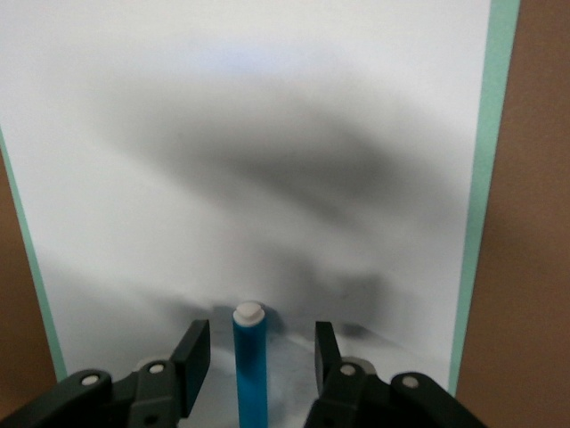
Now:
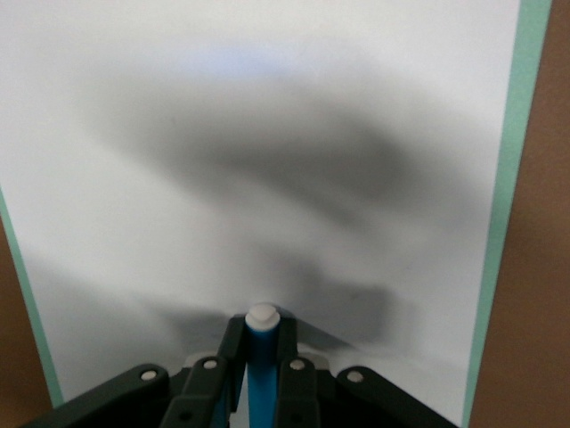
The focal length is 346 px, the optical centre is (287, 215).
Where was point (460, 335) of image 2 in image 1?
[442, 332]
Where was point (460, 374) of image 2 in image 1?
[442, 369]
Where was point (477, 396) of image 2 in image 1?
[459, 389]
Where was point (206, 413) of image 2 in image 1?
on the gripper
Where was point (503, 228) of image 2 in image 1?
[479, 233]
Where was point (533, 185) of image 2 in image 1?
[505, 195]
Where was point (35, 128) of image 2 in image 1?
[53, 142]
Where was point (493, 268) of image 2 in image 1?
[471, 270]
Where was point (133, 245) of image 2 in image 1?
[141, 249]
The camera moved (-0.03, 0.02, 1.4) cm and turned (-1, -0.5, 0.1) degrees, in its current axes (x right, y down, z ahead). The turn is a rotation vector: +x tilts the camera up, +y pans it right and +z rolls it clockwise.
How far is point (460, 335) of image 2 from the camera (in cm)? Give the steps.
Match in image 1: (442, 332)
Lens distortion: small
Without the rotation = (442, 332) rotated by (1, 0.5, -0.1) degrees = (445, 325)
Disparity in x = 445 - 460 = -15 px
Pixels from centre = 445 - 287 = 158 px
Depth = (focal length * move right - pixels from centre * move ahead) / disparity = (346 * (-0.03) - 158 * 1.4) / (-15) = (-10.38 - 221.2) / (-15) = -231.58 / (-15) = 15.4 cm
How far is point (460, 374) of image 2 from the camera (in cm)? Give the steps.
Match in image 1: (442, 369)
Lens distortion: small
Without the rotation = (442, 369) rotated by (1, 0.5, -0.1) degrees = (445, 362)
Disparity in x = 445 - 460 = -15 px
Pixels from centre = 445 - 287 = 158 px
Depth = (focal length * move right - pixels from centre * move ahead) / disparity = (346 * (-0.03) - 158 * 1.4) / (-15) = (-10.38 - 221.2) / (-15) = -231.58 / (-15) = 15.4 cm
